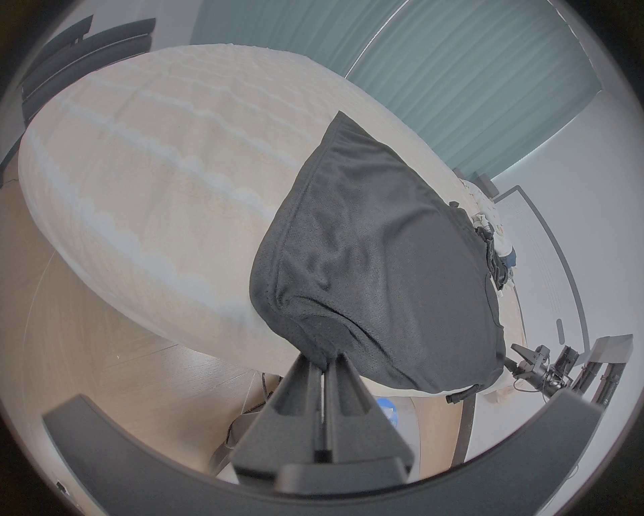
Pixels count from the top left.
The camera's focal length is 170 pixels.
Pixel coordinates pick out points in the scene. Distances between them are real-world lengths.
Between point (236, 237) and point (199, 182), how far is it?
0.055m.
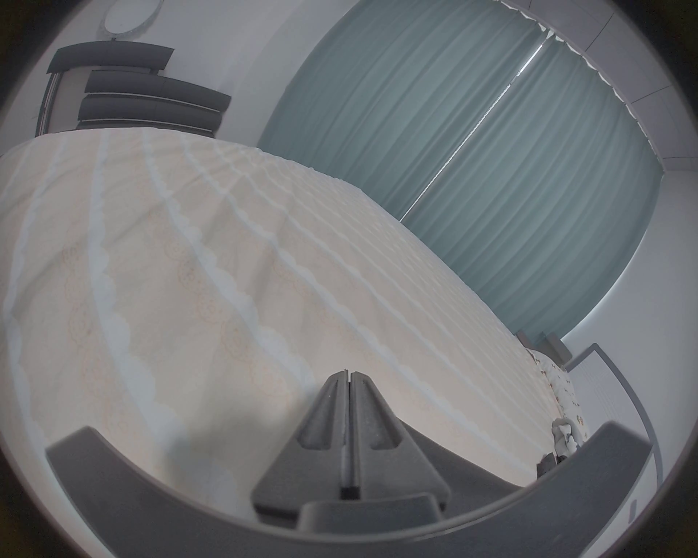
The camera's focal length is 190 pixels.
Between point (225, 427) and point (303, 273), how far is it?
0.144m.
